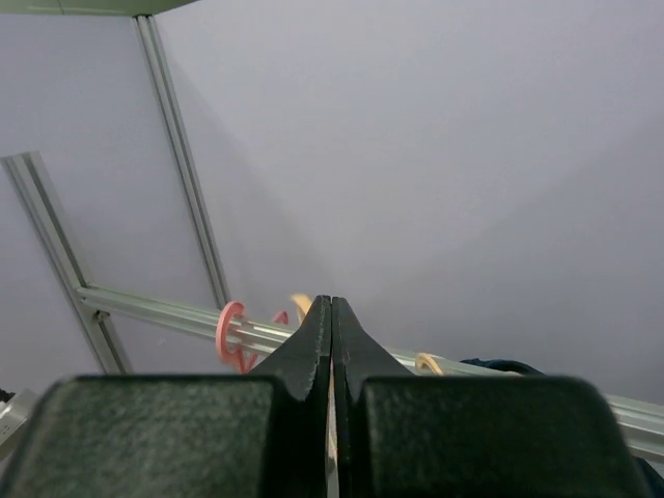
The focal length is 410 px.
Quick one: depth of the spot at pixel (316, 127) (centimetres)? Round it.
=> That's 71 centimetres.
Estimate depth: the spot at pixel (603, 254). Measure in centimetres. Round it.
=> That's 57 centimetres.
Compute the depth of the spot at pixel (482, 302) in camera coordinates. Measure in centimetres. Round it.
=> The spot at pixel (482, 302) sits about 70 centimetres away.
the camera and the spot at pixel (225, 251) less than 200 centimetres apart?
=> yes
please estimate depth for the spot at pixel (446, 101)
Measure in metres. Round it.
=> Estimated at 0.59 metres.
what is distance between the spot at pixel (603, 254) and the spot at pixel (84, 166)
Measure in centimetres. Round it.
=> Estimated: 85 centimetres.
